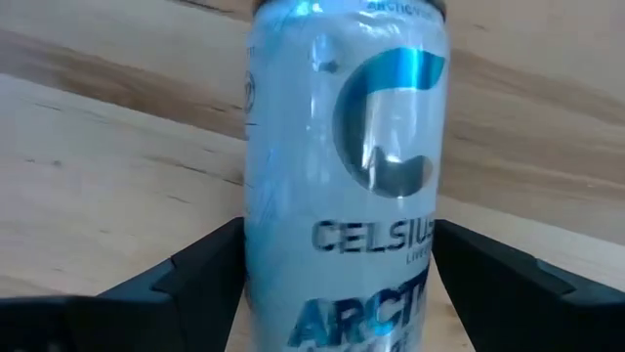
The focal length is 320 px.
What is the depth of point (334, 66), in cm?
7.1
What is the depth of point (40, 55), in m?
0.13
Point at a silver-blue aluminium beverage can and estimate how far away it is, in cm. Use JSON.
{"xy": [342, 186], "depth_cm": 7.4}
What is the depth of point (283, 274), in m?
0.08
